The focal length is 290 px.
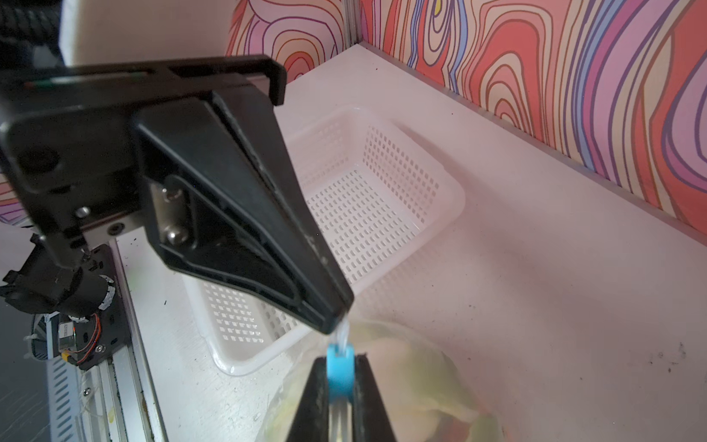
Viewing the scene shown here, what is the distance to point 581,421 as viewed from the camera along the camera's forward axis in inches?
13.25

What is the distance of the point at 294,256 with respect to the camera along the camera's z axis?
0.280 feet

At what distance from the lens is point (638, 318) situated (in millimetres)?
382

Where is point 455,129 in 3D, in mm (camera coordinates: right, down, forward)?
(204, -173, 580)

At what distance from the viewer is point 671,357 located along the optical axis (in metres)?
0.36

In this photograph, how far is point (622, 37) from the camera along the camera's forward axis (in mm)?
400

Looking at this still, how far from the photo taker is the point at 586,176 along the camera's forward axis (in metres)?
0.51

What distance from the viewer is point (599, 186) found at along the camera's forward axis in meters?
0.48

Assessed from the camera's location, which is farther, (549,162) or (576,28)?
(549,162)

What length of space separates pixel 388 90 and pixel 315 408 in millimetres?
684

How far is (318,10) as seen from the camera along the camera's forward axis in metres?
0.71

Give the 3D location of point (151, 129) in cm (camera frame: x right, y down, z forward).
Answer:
(-5.7, -2.4, 7.8)

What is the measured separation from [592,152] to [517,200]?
0.16 metres

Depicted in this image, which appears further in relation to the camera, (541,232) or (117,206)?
(541,232)

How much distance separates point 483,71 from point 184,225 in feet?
2.11

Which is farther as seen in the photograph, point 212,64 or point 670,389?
point 670,389

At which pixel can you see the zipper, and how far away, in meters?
(344, 334), 0.092 meters

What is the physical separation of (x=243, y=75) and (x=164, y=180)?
61mm
